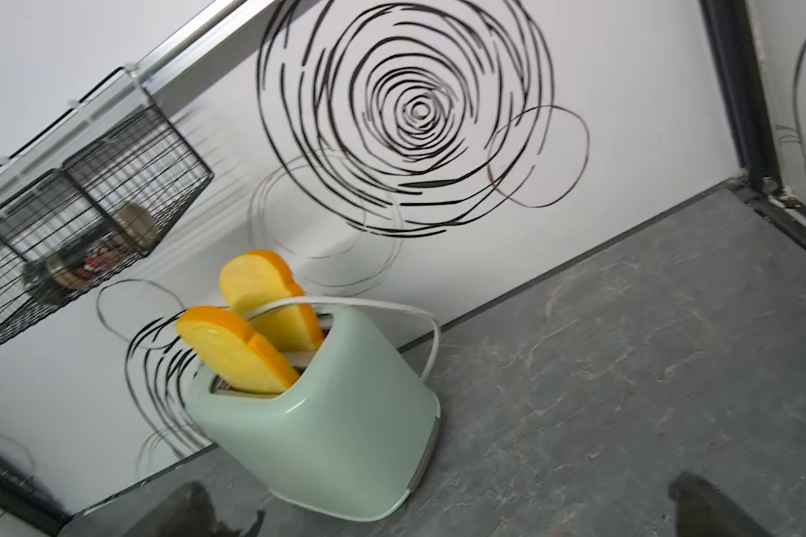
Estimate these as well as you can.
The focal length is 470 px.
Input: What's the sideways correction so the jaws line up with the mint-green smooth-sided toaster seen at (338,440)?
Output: It's 8.7 cm left.
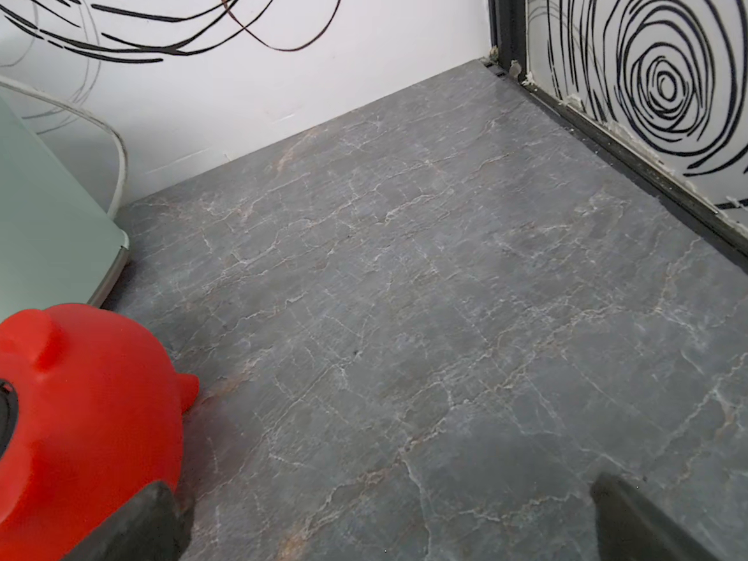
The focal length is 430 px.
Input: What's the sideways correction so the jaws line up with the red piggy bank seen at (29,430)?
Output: It's 12.7 cm left.
